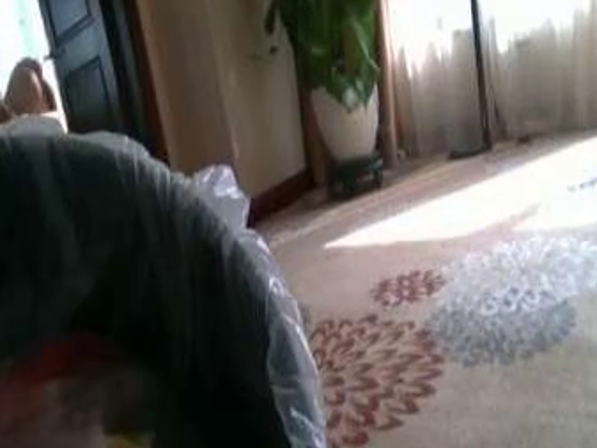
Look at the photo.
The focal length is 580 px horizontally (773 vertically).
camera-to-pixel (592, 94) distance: 2.72 metres
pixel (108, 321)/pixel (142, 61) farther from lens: pixel (142, 61)
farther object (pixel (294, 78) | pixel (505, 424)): pixel (294, 78)
